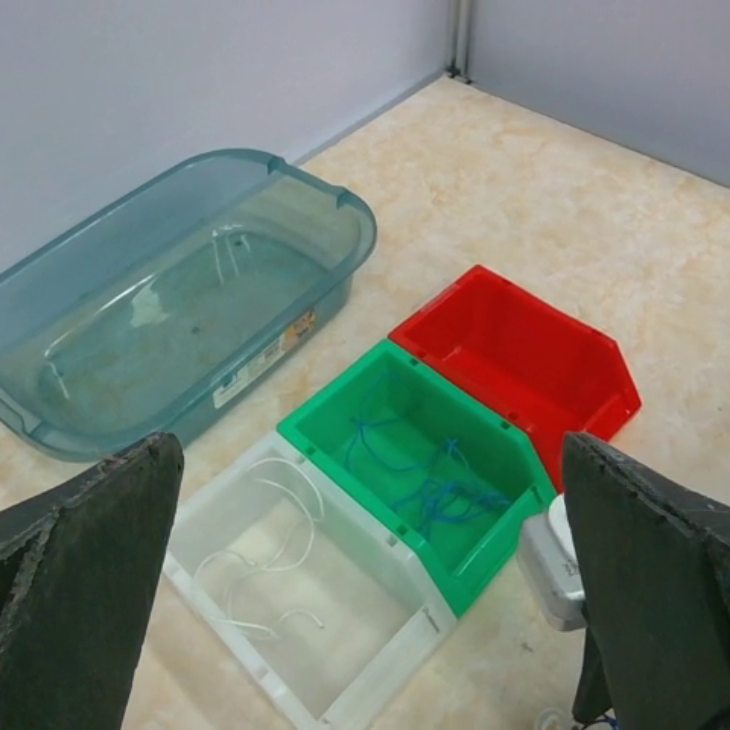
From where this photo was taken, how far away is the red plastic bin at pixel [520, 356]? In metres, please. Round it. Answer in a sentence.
The camera is separated from the red plastic bin at pixel [520, 356] by 0.59 metres.
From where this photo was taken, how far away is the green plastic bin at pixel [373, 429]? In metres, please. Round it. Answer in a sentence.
The camera is separated from the green plastic bin at pixel [373, 429] by 0.57 metres.
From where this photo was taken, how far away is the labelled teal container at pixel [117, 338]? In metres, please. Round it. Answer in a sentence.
The camera is separated from the labelled teal container at pixel [117, 338] by 0.65 metres.
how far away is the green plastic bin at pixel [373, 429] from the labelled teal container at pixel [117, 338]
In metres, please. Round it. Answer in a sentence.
The direct distance between the labelled teal container at pixel [117, 338] and the green plastic bin at pixel [373, 429] works out to 0.28 metres.
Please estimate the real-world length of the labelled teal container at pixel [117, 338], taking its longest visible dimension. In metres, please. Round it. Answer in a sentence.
The estimate for the length of the labelled teal container at pixel [117, 338] is 0.37 metres.
